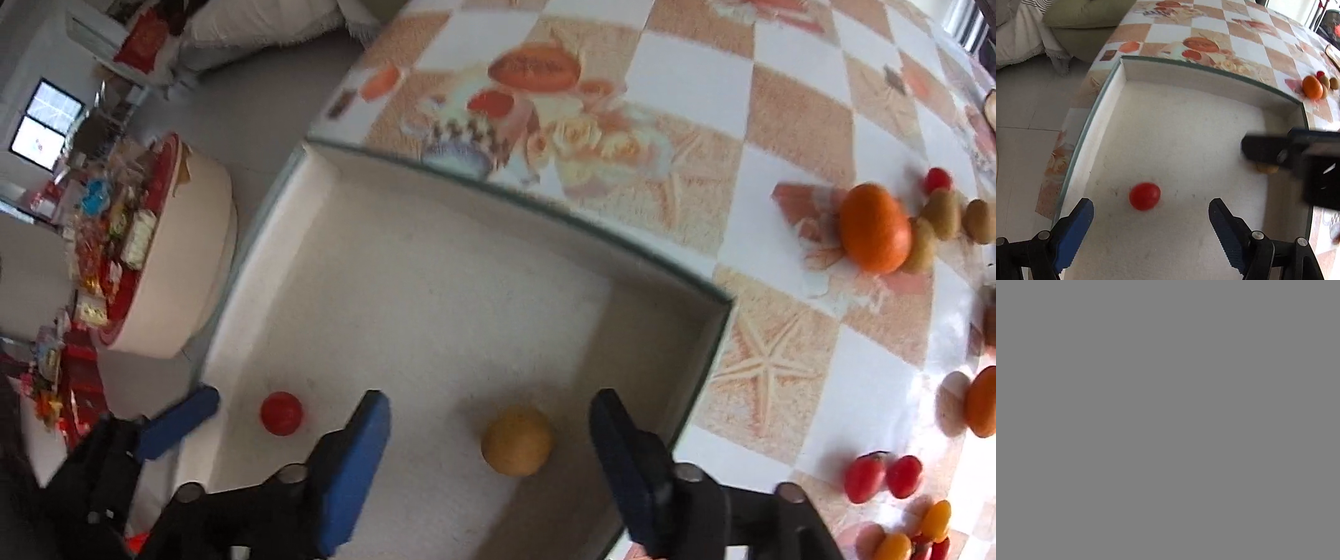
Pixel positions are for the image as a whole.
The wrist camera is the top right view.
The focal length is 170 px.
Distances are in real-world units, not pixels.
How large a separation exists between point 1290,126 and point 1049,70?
1.390 meters

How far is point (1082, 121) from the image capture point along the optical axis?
0.552 ft

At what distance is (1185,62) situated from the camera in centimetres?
15.9

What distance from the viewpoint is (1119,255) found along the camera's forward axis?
114 millimetres

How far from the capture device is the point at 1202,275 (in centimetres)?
10.7

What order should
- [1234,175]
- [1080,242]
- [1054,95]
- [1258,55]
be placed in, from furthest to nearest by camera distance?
[1054,95], [1258,55], [1234,175], [1080,242]

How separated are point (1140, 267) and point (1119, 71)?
184mm

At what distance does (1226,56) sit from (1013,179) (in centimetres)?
111.8

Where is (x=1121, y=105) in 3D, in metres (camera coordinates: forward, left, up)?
(0.173, 0.048, 0.036)

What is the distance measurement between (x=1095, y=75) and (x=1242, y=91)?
17.6cm

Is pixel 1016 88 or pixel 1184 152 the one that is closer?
pixel 1184 152

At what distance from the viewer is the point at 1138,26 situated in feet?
0.796

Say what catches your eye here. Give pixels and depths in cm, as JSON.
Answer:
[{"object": "white tray", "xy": [1205, 81], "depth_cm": 16.9}]

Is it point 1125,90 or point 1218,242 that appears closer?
point 1218,242

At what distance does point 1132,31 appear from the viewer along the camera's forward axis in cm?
23.6

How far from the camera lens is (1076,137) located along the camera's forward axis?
6.31 inches

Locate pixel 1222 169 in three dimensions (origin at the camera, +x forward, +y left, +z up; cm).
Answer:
(14.6, -4.9, -2.5)

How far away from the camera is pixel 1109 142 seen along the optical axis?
0.510 ft
